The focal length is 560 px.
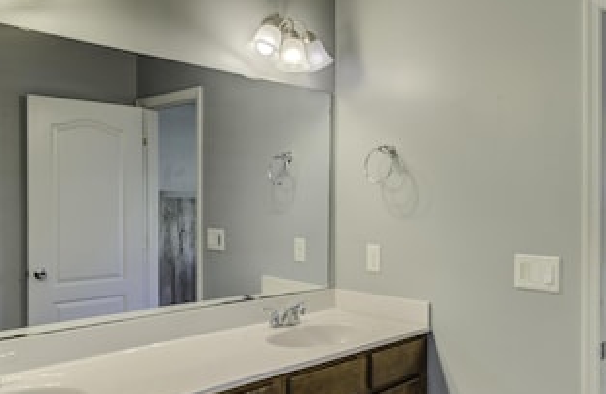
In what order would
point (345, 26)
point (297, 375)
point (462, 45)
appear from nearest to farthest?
point (297, 375)
point (462, 45)
point (345, 26)

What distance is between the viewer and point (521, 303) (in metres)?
1.92

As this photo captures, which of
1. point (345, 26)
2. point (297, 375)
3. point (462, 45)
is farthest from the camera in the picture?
point (345, 26)

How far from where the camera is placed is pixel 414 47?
2.28 metres

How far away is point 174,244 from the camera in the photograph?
7.12ft

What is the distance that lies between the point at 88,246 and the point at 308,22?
4.30 feet

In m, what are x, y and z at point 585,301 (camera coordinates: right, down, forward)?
(0.93, 0.34, 1.73)

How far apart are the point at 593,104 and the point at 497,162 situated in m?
0.39

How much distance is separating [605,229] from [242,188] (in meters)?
1.42

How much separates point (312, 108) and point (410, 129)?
0.50 m

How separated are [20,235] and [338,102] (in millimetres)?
1383

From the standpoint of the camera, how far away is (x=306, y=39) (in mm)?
2402

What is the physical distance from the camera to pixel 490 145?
79.6 inches

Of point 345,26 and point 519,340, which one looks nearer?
point 519,340

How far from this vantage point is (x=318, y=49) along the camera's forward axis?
2.42 metres

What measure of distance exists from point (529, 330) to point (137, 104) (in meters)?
1.60

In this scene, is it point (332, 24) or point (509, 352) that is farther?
point (332, 24)

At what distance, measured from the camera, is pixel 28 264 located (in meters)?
1.85

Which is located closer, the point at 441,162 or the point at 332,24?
the point at 441,162

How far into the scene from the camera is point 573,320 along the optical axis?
69.7 inches

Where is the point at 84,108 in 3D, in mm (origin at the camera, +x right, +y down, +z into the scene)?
(-707, -290, 1979)

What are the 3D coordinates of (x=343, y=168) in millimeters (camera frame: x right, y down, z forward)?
(199, -127, 2564)

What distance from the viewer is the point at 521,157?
6.32ft
